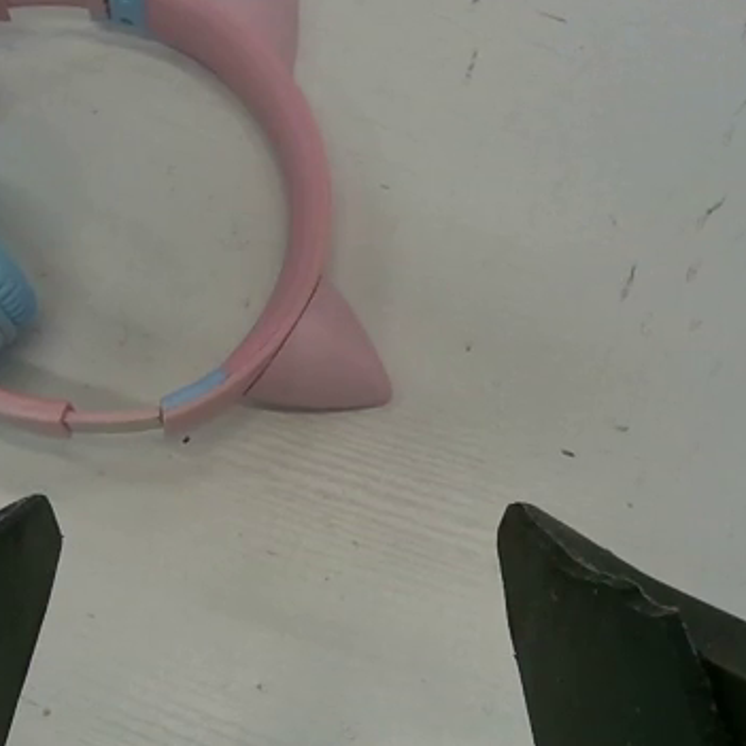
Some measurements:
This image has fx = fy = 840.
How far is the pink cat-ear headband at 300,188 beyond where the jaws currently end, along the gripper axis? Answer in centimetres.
17.1 cm.
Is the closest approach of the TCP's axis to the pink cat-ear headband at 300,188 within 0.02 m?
No.
